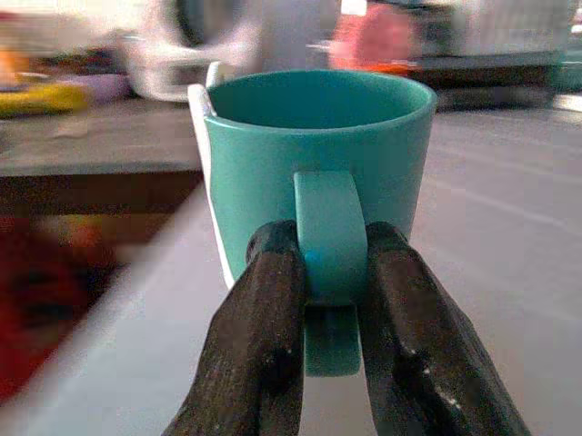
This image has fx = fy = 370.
In terms of distance to the camera, between pixel (165, 80) and pixel (493, 213) the larger belongs to pixel (165, 80).
In terms of distance to the camera, between pixel (385, 408) and pixel (165, 361) the larger belongs to pixel (165, 361).
In terms of distance to the camera, between pixel (364, 236) and pixel (163, 16) the larger belongs to pixel (163, 16).
The 3D distance between pixel (163, 16) and pixel (165, 361) comes to 86.4 cm.
Pixel (81, 148) appears at a camera distance of 49.9 cm.
Taking depth into account, pixel (493, 213) and pixel (385, 408) are 24.5 cm apart.
Between pixel (81, 148) and pixel (364, 236), the distance is 52.3 cm.
